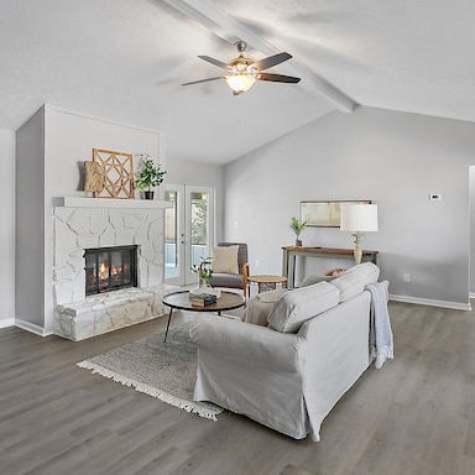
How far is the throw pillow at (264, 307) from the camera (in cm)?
286.3
